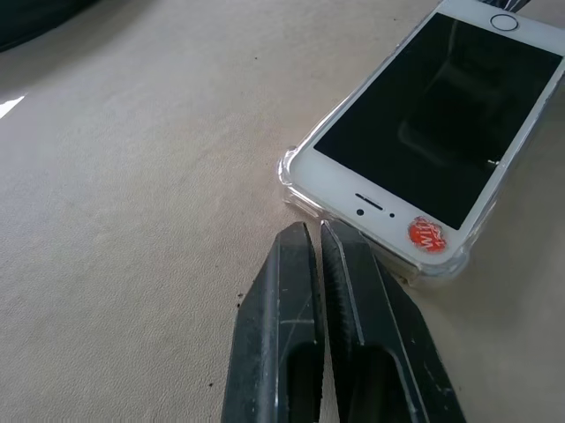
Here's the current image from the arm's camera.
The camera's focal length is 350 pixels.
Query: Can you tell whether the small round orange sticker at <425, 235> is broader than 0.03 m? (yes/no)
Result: no
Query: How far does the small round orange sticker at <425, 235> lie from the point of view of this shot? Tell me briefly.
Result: About 0.094 m.
